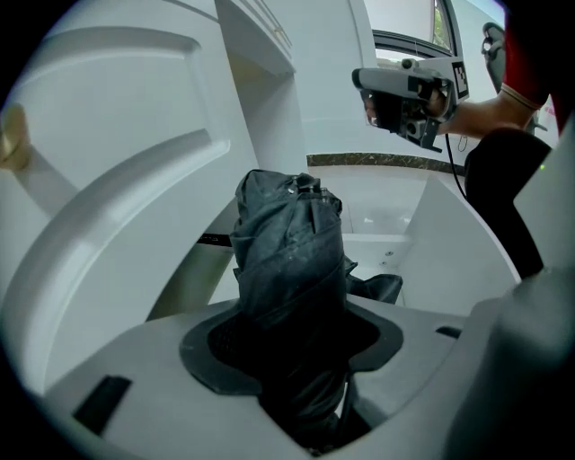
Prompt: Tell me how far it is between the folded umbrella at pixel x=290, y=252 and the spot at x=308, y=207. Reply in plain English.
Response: The straight-line distance between the folded umbrella at pixel x=290, y=252 and the spot at x=308, y=207 is 3.0 cm.

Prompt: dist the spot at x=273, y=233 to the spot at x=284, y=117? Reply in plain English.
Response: A straight line from the spot at x=273, y=233 to the spot at x=284, y=117 would be 75.2 cm long.

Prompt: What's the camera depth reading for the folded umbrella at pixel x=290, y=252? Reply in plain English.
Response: The depth of the folded umbrella at pixel x=290, y=252 is 7.3 cm.

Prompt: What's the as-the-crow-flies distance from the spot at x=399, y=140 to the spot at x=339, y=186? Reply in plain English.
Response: The segment joining the spot at x=399, y=140 and the spot at x=339, y=186 has a length of 59.8 cm.

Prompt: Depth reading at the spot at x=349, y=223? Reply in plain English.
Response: The distance between the lens and the spot at x=349, y=223 is 50.9 cm.

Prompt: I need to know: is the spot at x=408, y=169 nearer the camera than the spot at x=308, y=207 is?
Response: No

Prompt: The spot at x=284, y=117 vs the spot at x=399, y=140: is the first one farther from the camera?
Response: No

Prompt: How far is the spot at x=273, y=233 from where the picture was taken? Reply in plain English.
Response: From the lens, the spot at x=273, y=233 is about 7.9 cm away.

